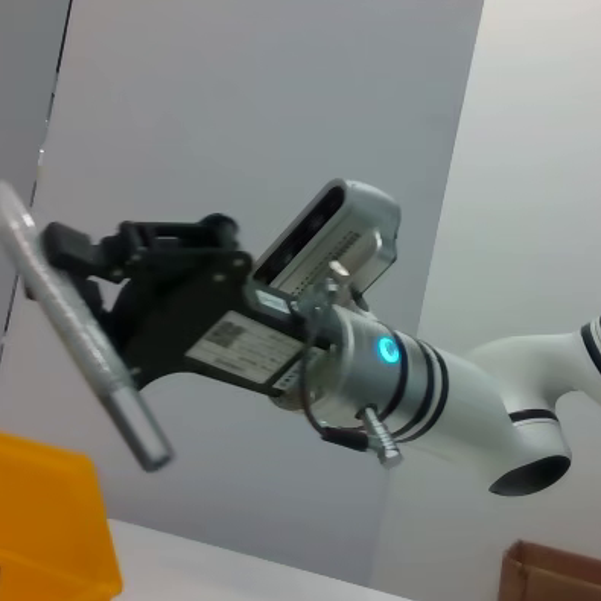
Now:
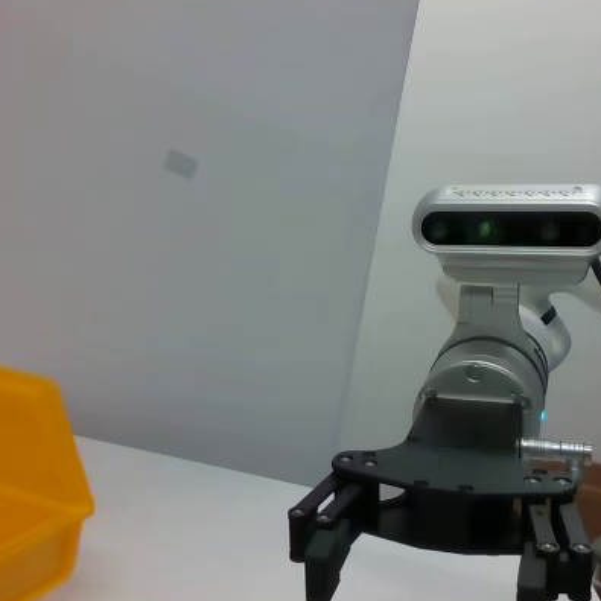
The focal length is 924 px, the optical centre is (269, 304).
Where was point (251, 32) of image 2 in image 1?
[297, 133]
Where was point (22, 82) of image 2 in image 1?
[79, 177]
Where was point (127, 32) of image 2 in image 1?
[179, 132]
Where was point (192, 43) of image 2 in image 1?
[240, 142]
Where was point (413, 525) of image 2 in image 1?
moved
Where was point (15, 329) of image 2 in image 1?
[61, 412]
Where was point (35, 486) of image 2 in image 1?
[66, 561]
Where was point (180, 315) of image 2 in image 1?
[220, 402]
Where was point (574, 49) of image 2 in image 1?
out of view
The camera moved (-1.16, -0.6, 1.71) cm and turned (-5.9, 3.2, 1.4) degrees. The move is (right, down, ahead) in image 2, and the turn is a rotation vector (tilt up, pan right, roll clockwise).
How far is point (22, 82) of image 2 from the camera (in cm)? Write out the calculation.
Same point in image 1: (79, 177)
Lens distortion: small
Without the rotation = (79, 177) rotated by (5.9, -3.2, -1.4) degrees = (16, 81)
Parallax in x = 16 - 22 = -6 px, too small to triangulate
Depth: about 87.2 cm
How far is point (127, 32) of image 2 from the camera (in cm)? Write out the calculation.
Same point in image 1: (179, 132)
Lens distortion: small
Without the rotation = (179, 132) rotated by (5.9, -3.2, -1.4) degrees = (118, 33)
Parallax in x = 118 - 127 = -9 px, too small to triangulate
Depth: about 87.4 cm
